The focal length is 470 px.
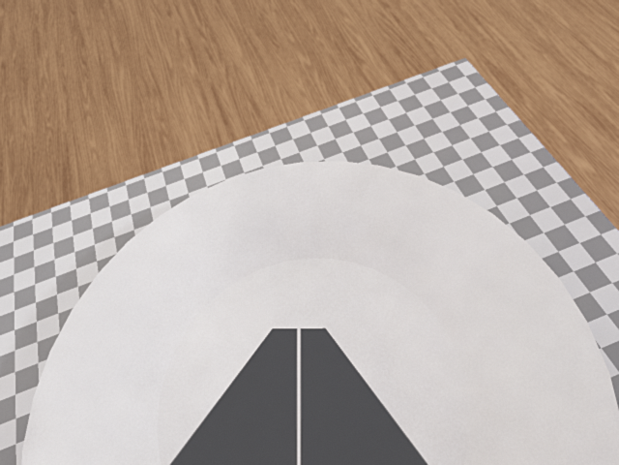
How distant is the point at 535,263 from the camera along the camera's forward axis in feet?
0.668

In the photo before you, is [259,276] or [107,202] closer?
[259,276]

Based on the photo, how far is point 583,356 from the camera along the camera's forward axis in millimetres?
182

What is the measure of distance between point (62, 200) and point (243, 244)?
1425mm

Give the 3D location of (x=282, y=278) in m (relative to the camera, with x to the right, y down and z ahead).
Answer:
(-0.013, 0.023, 0.233)

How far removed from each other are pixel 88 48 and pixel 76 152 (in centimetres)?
55.2

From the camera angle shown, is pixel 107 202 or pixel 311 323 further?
pixel 107 202

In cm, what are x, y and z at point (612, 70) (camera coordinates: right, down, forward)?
(92.4, -49.3, 144.4)

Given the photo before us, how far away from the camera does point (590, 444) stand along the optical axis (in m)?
0.168

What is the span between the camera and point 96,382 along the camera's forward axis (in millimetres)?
208

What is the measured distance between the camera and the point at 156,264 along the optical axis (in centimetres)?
23.4

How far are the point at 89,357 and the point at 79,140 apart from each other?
1.574 meters

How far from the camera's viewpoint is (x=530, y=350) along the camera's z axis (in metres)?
0.191

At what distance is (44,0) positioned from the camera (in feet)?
6.858

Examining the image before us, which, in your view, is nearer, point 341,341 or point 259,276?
point 341,341

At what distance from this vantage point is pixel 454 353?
8.00 inches

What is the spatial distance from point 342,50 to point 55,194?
1.057 meters
